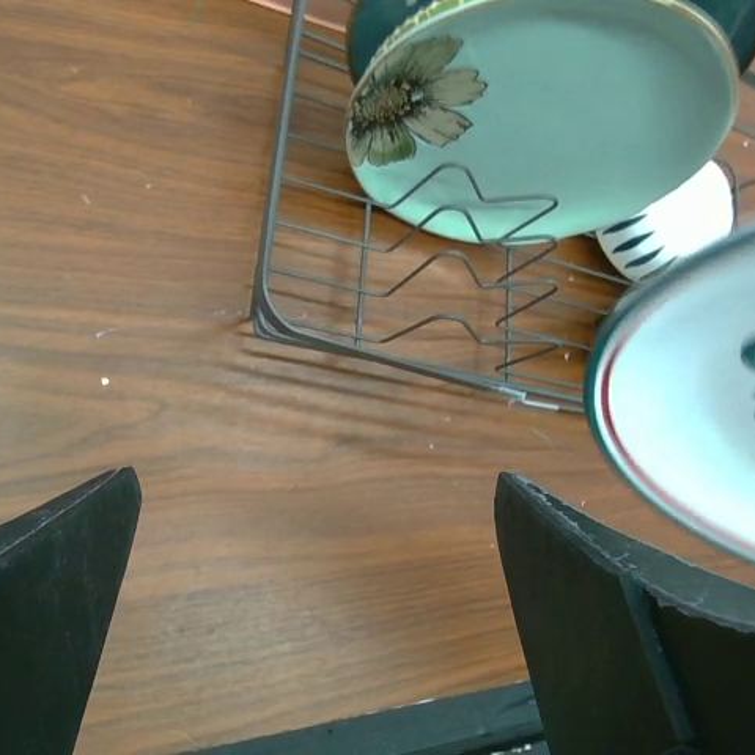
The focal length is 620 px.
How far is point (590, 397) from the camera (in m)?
0.21
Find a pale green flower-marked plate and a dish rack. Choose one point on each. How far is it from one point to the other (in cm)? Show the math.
Pale green flower-marked plate: at (592, 106), depth ≈ 30.7 cm
Dish rack: at (500, 318), depth ≈ 42.8 cm
Offset in the image plane ≈ 9.6 cm
Depth offset = 42.8 - 30.7 = 12.1 cm
Distance = √(offset in the image plane² + depth offset²) = √(9.6² + 12.1²) = 15.4 cm
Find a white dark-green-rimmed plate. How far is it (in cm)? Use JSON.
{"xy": [713, 392], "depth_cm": 19.7}
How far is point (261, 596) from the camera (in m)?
0.34
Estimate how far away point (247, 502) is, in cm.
34.7
